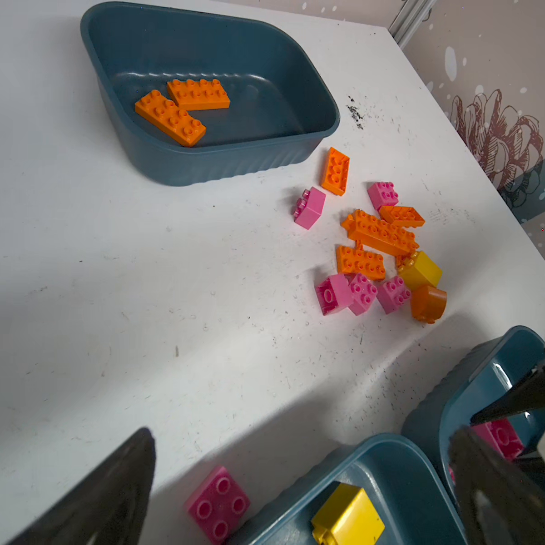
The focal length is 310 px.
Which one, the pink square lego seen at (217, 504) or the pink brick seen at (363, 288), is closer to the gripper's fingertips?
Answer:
the pink square lego
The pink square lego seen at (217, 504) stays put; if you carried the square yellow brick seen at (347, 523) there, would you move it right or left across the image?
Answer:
left
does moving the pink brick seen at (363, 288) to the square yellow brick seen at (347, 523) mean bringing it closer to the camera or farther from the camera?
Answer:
closer
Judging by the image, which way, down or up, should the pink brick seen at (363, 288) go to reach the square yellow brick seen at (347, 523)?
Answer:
down
